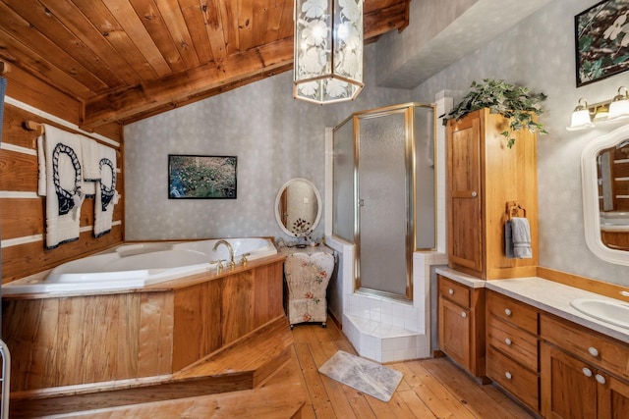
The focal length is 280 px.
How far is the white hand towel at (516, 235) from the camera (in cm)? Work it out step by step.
Edge pixels: (517, 216), (519, 258)
Physical size ≈ 29.0 cm
Size in pixels = √((519 − 517)² + (258 − 216)²) = 42 px
Distance = focal length × physical size ÷ size in pixels = 280 × 29.0 ÷ 42 = 193.3 cm
